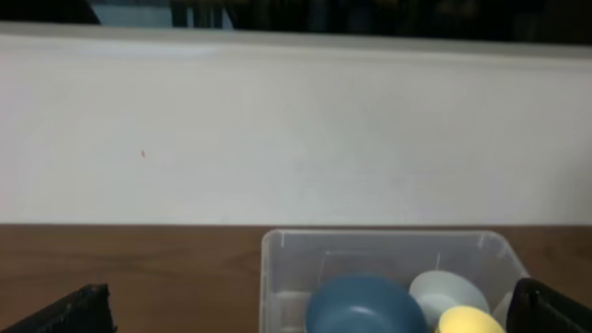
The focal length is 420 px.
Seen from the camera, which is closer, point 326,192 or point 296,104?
point 296,104

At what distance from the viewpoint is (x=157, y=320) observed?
0.665m

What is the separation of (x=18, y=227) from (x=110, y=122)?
320 millimetres

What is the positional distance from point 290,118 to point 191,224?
0.315 m

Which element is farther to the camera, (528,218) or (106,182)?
(528,218)

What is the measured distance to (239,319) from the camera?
0.675m

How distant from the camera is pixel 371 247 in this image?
658mm

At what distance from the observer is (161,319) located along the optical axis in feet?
2.191

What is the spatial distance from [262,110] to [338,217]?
0.934ft

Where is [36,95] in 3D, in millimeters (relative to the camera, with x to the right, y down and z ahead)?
(-420, -115, 669)

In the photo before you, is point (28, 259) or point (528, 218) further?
point (528, 218)

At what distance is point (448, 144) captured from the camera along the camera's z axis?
76.0cm

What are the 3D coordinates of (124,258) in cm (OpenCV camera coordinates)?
(-31.4, 16.7, 76.7)

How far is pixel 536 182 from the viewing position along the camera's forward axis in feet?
2.708

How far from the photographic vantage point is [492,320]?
0.089m

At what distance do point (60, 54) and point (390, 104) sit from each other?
1.747 feet

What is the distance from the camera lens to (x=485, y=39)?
0.735m

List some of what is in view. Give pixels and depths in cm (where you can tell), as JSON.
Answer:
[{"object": "white wall", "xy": [299, 128], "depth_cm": 72.6}, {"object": "container", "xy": [279, 296]}, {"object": "blue bowl", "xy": [363, 328], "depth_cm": 61.9}]
